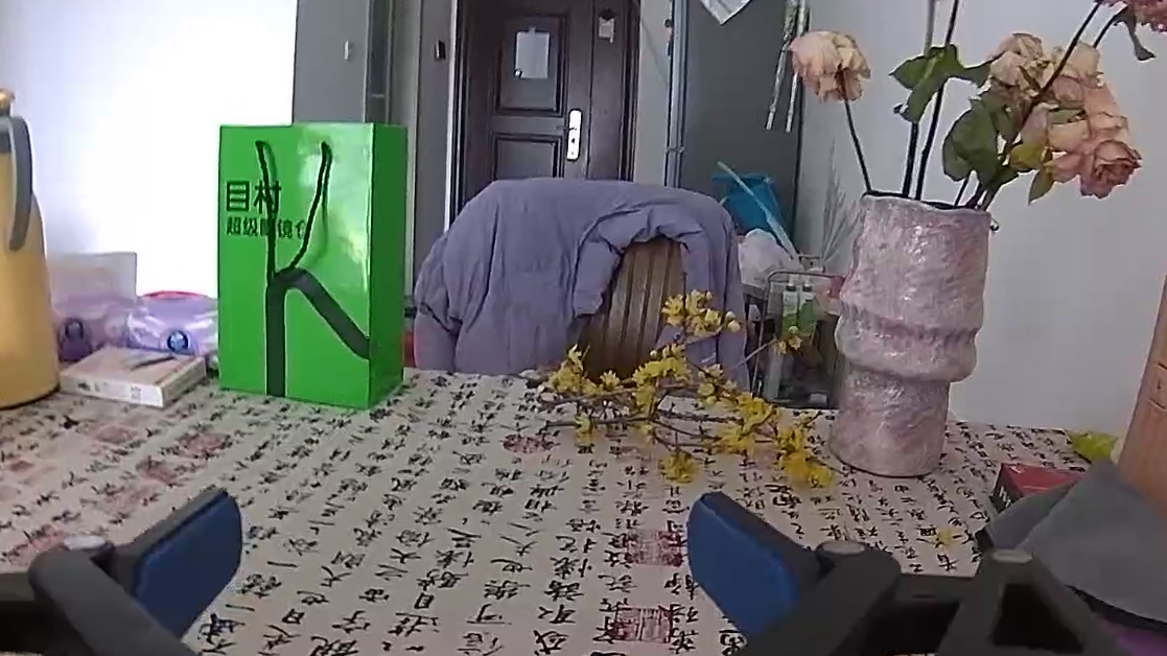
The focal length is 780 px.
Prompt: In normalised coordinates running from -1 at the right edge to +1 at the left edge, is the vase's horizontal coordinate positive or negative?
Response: negative

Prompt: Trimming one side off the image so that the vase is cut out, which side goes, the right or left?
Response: right

